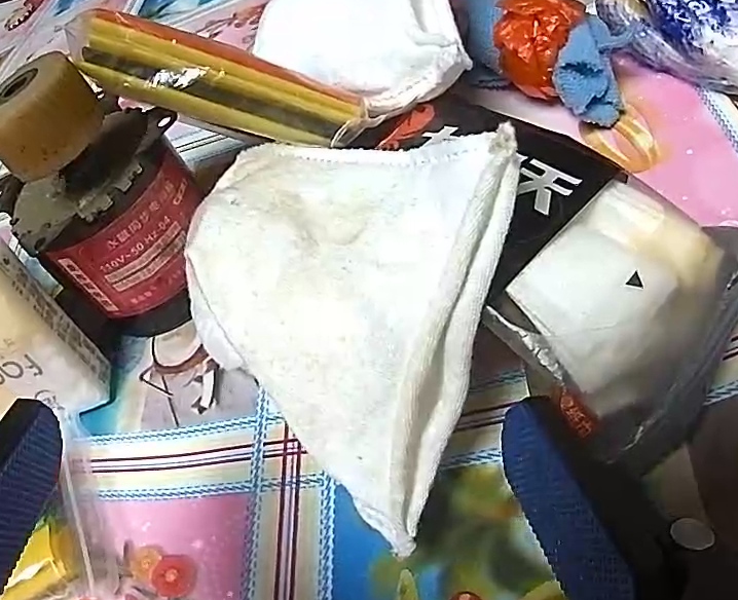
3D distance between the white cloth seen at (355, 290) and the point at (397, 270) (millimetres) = 10
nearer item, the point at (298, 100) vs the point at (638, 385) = point at (638, 385)
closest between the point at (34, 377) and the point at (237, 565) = point at (237, 565)
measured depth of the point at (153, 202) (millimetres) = 176
